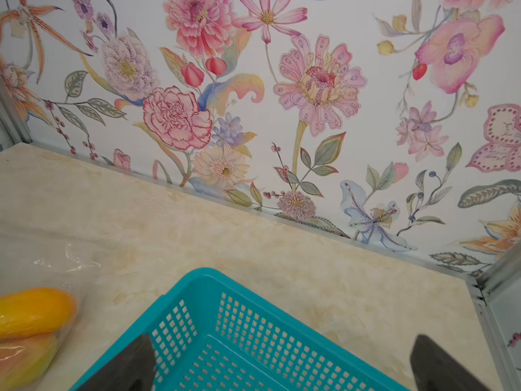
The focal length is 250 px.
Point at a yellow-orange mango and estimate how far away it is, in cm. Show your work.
Position in the image: (20, 315)
Edges: (9, 294), (18, 337)
Apparent size = sqrt((18 - 9)^2 + (337 - 294)^2) = 44 px
Physical size ≈ 5.3 cm
Depth = focal length * physical size / apparent size = 250 * 5.3 / 44 = 30.1 cm
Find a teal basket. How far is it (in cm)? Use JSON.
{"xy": [254, 381], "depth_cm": 35.3}
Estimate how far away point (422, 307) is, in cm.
49.8
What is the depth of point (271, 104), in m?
0.466
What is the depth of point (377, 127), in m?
0.452
